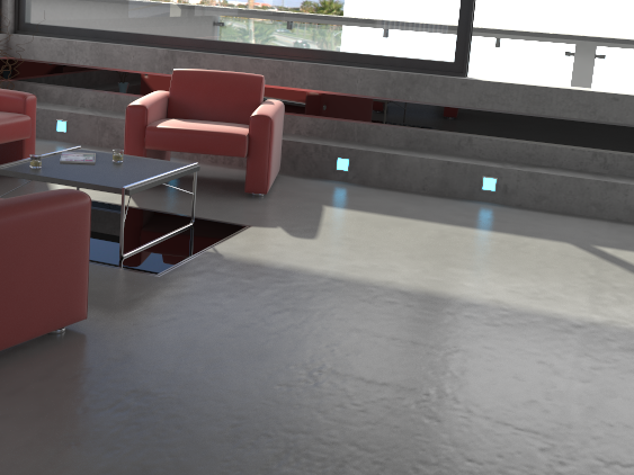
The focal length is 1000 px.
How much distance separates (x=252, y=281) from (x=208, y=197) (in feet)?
7.06

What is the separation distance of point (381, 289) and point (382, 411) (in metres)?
1.67

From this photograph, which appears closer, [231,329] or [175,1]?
[231,329]

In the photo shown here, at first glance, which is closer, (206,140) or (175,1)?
(206,140)

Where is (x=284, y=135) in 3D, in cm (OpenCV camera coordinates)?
(-30, -93, 910)

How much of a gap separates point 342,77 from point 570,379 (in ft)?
15.9

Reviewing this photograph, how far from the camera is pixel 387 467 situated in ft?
12.1

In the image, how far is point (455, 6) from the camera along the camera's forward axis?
872cm

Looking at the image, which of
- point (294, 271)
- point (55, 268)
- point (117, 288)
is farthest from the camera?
point (294, 271)

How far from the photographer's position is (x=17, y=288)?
14.0 ft

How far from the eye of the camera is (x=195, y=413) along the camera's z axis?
3.96 metres

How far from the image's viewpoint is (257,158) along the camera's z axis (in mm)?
7738

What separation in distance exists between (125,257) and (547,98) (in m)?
4.17

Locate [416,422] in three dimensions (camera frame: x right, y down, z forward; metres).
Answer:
(0.39, 0.74, 4.08)

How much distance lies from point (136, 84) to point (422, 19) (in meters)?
2.86

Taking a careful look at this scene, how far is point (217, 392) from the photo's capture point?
4.18 metres

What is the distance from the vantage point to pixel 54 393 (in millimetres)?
4010

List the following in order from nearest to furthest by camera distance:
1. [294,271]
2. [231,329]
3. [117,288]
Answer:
[231,329] < [117,288] < [294,271]

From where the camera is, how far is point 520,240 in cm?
721

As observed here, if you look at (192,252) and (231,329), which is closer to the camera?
(231,329)

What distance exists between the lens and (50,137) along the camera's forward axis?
9.64 metres

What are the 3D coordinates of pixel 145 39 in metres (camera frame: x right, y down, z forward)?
(-1.69, -1.95, 9.66)

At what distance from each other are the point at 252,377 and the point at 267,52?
547cm
